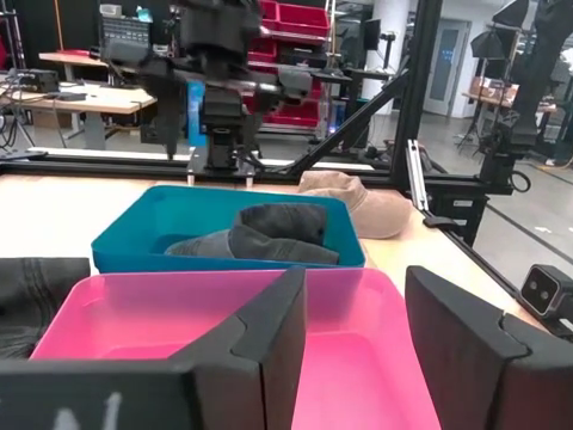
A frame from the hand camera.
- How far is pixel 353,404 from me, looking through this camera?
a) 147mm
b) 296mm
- b)
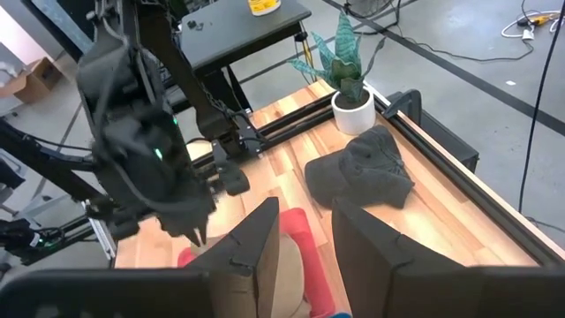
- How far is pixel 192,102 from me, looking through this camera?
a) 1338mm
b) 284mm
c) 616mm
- c)
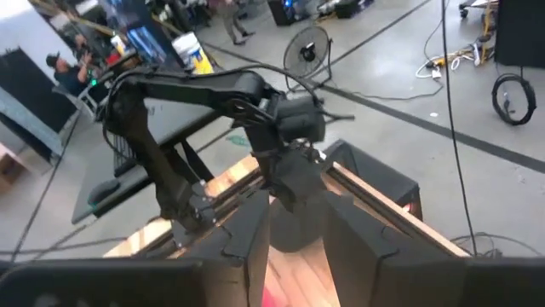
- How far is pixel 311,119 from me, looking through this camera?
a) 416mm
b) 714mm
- a)
